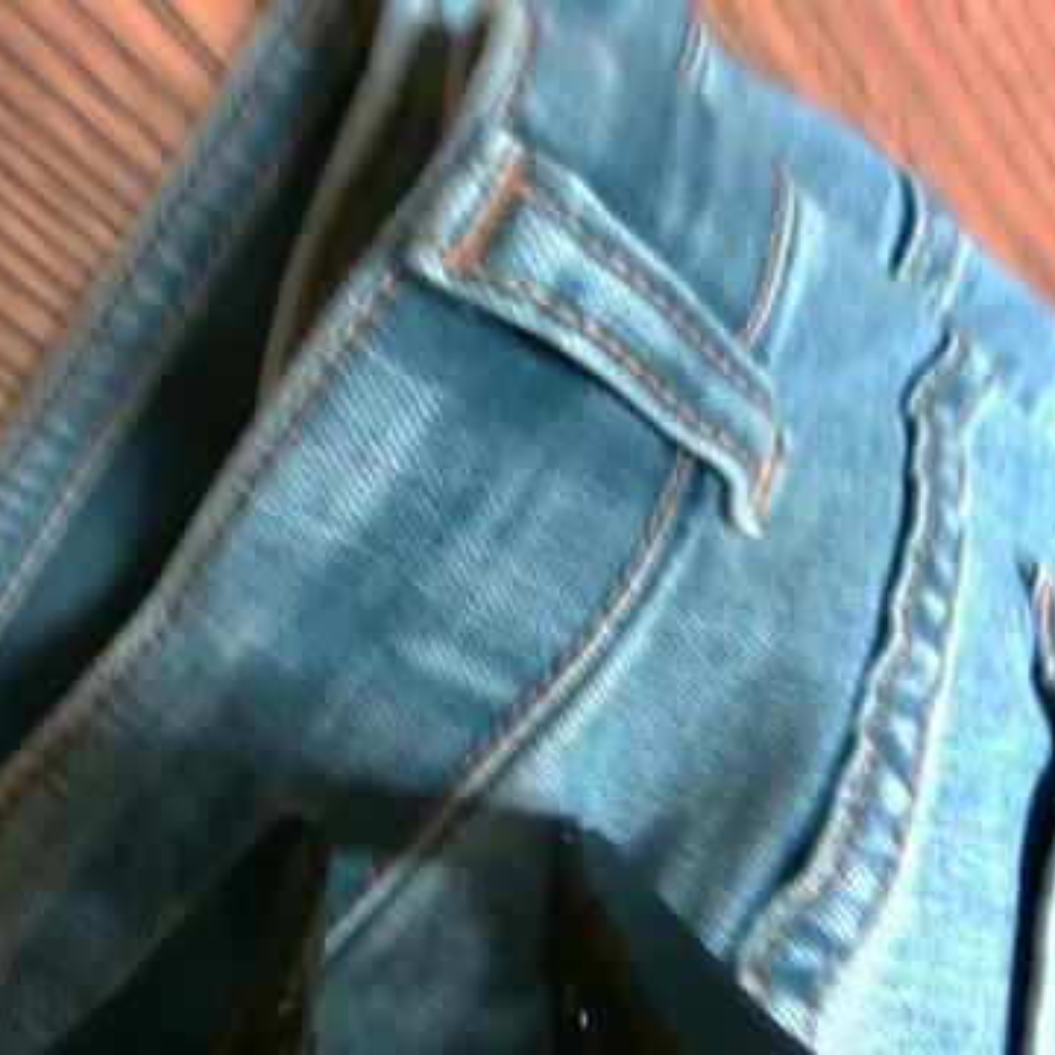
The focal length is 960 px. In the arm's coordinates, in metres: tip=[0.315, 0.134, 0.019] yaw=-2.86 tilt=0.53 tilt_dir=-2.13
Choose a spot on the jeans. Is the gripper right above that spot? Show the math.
Jeans: at (564, 485)
Where the gripper would land: (427, 858)
Error right in the image ~ 0.013 m
Error up in the image ~ 0.038 m
Image right, in the arm's axes = (cos(yaw), sin(yaw)) = (cos(-2.86), sin(-2.86)) = (-0.961, -0.278)
Image up, in the arm's axes = (-sin(yaw), cos(yaw)) = (0.278, -0.961)
Move = error right * image right + error up * image up = 0.013 * (-0.961, -0.278) + 0.038 * (0.278, -0.961) = (-0.002, -0.040) m
Goal = tip + move = (0.315, 0.134) + (-0.002, -0.040) = (0.313, 0.094) m
Length of the move = sqrt((-0.002)**2 + (-0.040)**2) = 0.040 m
Lined up (within 0.02 m)? 0.040 >= 0.02, so no
